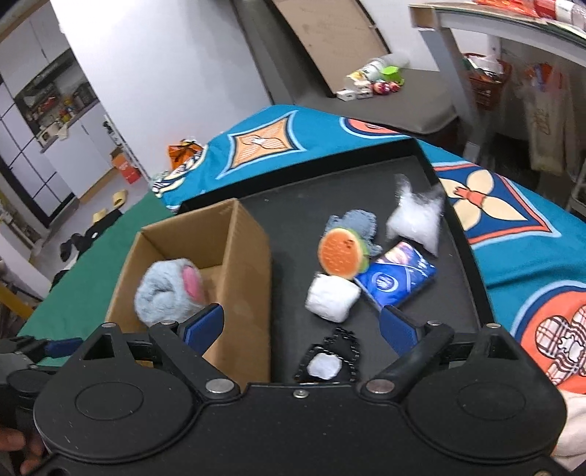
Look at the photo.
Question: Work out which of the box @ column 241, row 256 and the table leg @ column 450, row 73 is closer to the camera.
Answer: The box is closest.

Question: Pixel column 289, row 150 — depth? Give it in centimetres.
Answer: Close to 52 cm.

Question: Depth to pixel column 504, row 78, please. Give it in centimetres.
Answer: 43 cm, roughly.

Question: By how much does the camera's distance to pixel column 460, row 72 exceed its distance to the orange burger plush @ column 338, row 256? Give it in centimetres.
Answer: Depth difference is 7 cm.

